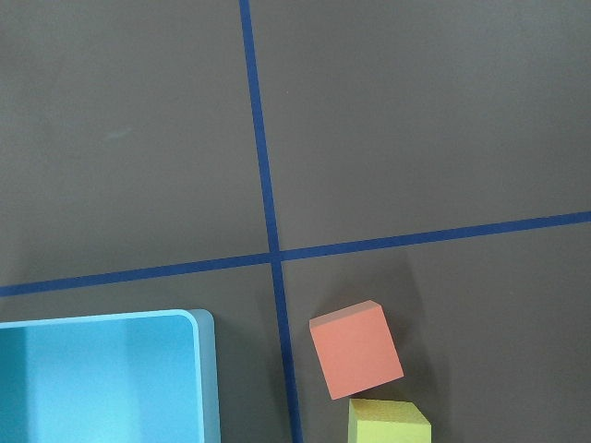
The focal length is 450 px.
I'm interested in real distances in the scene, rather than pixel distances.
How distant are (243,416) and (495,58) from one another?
1.399ft

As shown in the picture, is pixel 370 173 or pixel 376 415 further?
pixel 370 173

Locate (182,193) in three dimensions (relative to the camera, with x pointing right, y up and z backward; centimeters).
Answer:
(-15.0, 2.7, -44.1)

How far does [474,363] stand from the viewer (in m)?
0.422

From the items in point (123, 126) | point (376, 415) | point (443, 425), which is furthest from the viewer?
point (123, 126)

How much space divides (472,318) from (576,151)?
19.5 cm

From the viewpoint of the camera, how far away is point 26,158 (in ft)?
1.458

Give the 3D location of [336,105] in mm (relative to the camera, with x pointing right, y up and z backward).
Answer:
(1, 115, -450)

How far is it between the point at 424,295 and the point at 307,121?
0.205 meters

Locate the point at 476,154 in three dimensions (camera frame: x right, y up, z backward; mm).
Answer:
(138, 66, -444)

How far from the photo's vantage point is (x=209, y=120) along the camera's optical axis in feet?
1.474

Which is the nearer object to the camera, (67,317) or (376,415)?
(376,415)

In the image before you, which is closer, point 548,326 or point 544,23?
point 548,326

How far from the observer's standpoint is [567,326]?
426 mm

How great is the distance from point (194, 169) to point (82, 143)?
11.6 centimetres

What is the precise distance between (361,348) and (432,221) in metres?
0.145

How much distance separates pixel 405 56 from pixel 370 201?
153mm

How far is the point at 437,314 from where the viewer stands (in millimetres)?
427

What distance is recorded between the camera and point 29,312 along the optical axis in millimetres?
427

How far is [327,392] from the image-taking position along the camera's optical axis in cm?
41.9

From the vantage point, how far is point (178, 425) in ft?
1.356

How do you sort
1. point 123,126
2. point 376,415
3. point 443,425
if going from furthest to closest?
point 123,126 → point 443,425 → point 376,415

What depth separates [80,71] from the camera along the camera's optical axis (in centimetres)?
45.5
